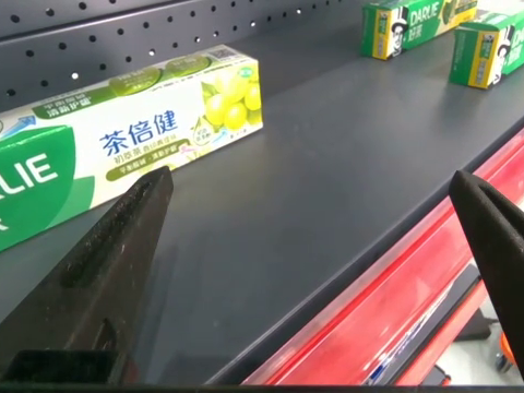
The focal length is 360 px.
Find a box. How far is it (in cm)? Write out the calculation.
Location: (34, 164)
Edge pixels: (70, 92), (106, 200)
Size in the image = sqrt((106 - 70)**2 + (200 - 92)**2) = 114 px
True size ~ 6.2 cm
Distance = focal length * true size / size in the image = 360 * 6.2 / 114 = 19.6 cm
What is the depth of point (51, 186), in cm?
18.9
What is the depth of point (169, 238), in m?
0.196
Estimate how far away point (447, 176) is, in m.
0.219
